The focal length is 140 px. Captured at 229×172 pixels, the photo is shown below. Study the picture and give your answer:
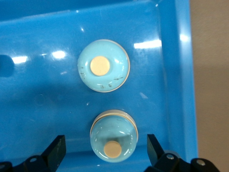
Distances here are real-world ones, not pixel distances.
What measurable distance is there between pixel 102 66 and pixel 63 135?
8.4cm

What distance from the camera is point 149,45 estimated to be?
0.18 m

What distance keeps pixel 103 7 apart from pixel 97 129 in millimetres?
150

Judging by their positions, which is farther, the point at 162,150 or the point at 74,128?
the point at 74,128

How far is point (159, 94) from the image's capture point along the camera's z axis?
184mm

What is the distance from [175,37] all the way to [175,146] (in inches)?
5.40

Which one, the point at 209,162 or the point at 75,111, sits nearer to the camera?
the point at 209,162

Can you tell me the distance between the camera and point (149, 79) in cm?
18.2

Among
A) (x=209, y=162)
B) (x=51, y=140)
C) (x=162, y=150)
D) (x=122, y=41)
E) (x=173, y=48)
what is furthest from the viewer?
(x=51, y=140)

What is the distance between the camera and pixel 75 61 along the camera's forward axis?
0.597ft

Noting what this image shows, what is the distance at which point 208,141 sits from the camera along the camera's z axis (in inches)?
7.67

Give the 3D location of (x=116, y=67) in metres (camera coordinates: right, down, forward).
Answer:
(0.001, -0.020, 0.147)

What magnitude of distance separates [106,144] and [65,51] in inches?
4.95

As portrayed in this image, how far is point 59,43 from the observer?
7.07 inches

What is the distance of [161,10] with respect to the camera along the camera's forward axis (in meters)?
0.17

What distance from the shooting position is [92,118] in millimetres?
192

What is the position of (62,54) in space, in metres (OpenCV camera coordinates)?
(-0.069, -0.042, 0.181)
